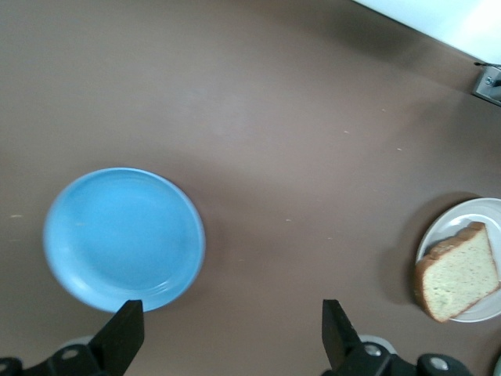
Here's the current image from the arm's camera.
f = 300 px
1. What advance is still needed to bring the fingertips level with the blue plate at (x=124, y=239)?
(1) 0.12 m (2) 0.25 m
2
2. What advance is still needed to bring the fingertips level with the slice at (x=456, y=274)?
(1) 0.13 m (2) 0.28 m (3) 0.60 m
2
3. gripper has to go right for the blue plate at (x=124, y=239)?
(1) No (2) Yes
1
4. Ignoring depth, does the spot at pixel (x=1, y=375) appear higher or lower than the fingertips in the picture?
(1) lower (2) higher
1
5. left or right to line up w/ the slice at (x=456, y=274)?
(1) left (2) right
2
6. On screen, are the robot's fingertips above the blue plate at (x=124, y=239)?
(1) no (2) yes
1
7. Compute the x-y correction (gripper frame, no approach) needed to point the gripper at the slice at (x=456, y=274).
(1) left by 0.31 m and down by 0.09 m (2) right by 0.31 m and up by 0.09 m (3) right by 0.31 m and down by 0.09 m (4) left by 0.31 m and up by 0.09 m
3
